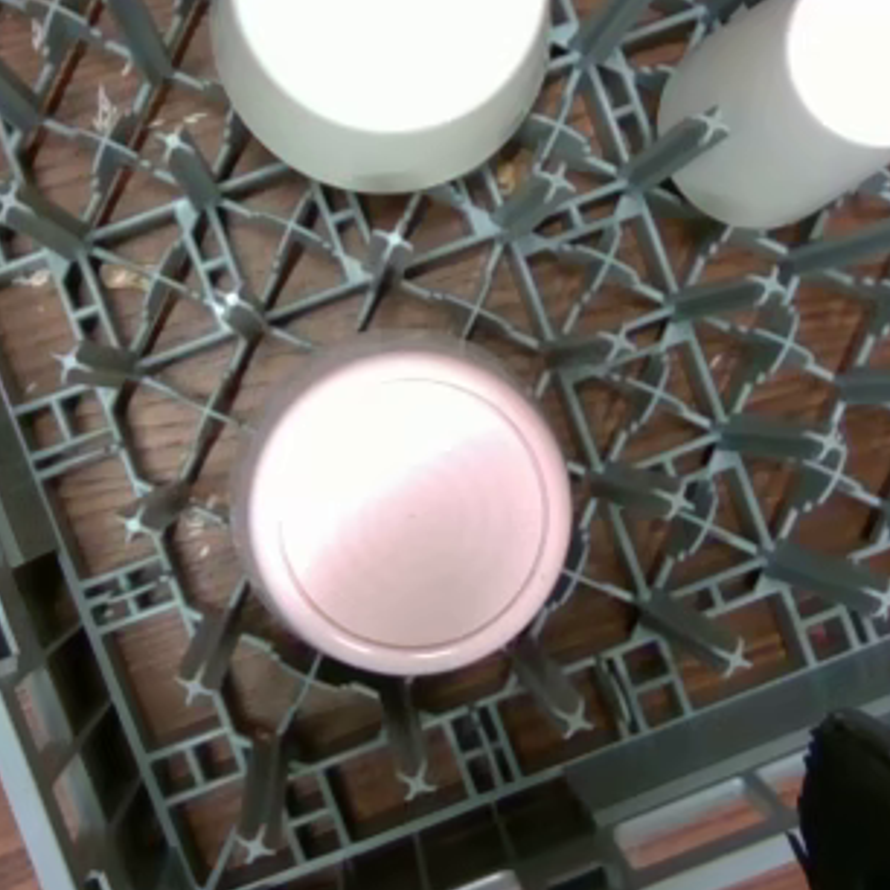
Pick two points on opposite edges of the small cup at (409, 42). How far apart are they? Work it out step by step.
Actual span ≈ 10.3 cm
Edge pixels: (213, 42), (545, 42)
Apparent span = 545 − 213 = 332 px
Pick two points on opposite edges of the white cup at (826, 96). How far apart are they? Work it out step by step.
Actual span ≈ 5.9 cm
Edge pixels: (768, 1), (873, 172)
Apparent span = √((873 − 768)² + (172 − 1)²) = 201 px
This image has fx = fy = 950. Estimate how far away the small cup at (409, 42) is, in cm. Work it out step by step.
Depth = focal length × actual span ÷ apparent span = 950 × 10.3 ÷ 332 = 29.5 cm
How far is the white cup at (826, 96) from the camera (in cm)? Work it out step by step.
Depth = focal length × actual span ÷ apparent span = 950 × 5.9 ÷ 201 = 27.9 cm
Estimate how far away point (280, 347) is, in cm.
37.1
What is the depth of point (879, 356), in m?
0.37
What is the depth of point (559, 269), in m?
0.37
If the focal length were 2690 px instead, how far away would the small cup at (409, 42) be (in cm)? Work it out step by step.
Depth = focal length × actual span ÷ apparent span = 2690 × 10.3 ÷ 332 = 83.5 cm
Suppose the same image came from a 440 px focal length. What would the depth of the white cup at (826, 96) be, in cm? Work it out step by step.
Depth = focal length × actual span ÷ apparent span = 440 × 5.9 ÷ 201 = 12.9 cm
